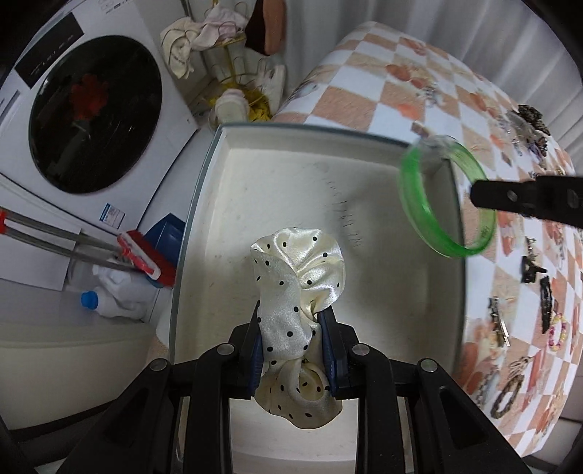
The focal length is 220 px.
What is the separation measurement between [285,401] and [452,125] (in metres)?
0.348

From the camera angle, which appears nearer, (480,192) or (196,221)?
(480,192)

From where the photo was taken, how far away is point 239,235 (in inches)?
6.99

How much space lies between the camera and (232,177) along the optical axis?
0.190 metres

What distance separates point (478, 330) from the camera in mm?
158

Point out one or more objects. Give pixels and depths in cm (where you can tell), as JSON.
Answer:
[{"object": "cream polka-dot scrunchie", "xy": [291, 287], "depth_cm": 9.9}, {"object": "shallow white tray", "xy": [204, 204], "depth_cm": 16.4}, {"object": "yellow wire rack", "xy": [226, 47]}, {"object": "blue cap", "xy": [89, 299]}, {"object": "white front-loading washer", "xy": [95, 124]}]

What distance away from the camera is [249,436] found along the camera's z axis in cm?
14.0

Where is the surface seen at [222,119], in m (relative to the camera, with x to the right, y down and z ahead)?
(-0.269, -0.485, 0.714)

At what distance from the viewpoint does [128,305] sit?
0.619 meters

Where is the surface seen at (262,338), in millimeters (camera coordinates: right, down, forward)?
(-13, 39, 91)

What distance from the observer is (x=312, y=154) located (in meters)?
0.193

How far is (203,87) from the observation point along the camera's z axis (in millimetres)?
947

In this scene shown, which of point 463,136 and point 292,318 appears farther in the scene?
point 463,136

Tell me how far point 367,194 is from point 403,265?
6.8 cm

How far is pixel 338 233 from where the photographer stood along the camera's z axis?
0.175 m

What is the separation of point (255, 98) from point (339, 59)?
64.7cm

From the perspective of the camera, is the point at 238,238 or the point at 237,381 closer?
the point at 237,381

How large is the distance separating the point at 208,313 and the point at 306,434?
132 millimetres
